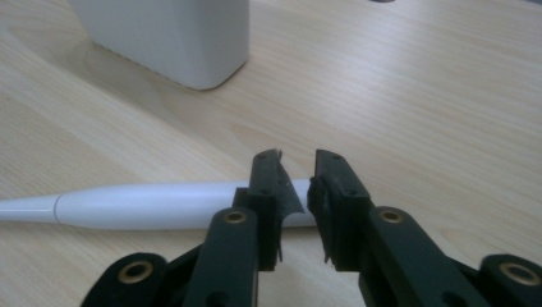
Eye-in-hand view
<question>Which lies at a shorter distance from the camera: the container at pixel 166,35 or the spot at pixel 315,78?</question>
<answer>container at pixel 166,35</answer>
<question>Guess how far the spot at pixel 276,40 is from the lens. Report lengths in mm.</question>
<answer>262</answer>
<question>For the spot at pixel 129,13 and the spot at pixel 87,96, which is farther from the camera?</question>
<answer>spot at pixel 87,96</answer>
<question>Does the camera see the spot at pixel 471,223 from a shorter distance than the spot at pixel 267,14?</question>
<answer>Yes</answer>
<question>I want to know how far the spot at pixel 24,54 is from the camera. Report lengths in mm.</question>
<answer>237</answer>
